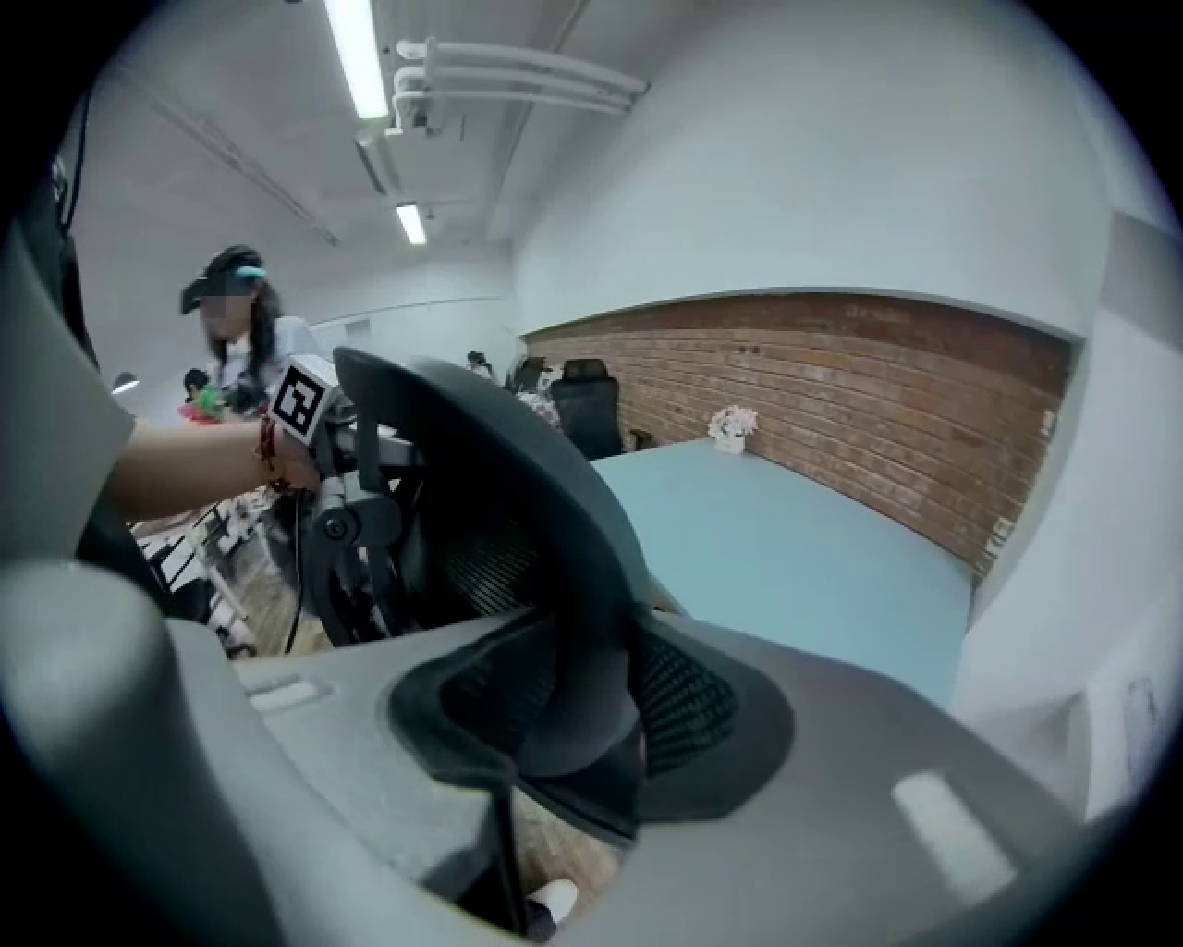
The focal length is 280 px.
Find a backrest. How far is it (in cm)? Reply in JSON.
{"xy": [585, 396], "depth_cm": 205.4}
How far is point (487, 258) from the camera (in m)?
3.954
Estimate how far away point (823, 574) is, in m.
0.540
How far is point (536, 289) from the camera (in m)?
3.153
